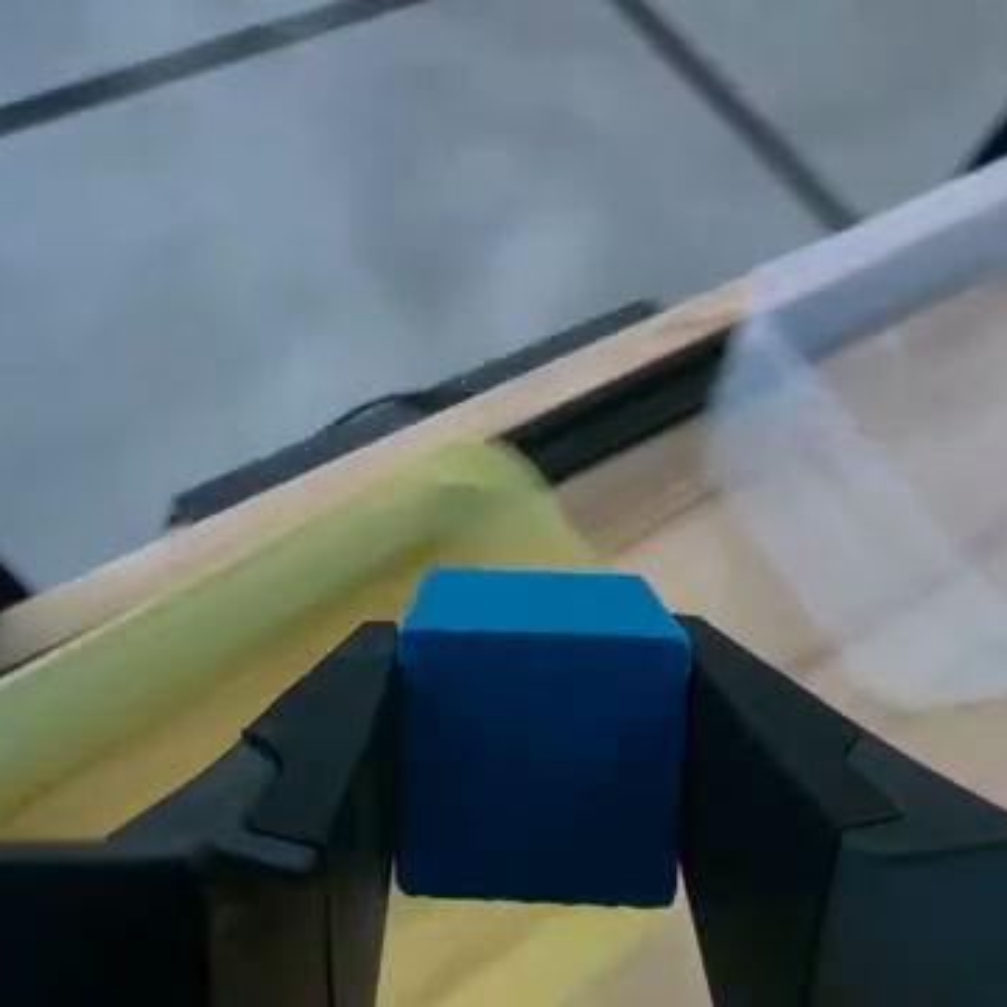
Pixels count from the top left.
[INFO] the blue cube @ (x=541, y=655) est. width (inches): 1.1
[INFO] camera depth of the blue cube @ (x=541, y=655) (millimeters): 89
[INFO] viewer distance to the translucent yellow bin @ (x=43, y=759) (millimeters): 253
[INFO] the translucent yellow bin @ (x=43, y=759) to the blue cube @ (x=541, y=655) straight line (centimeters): 21.1
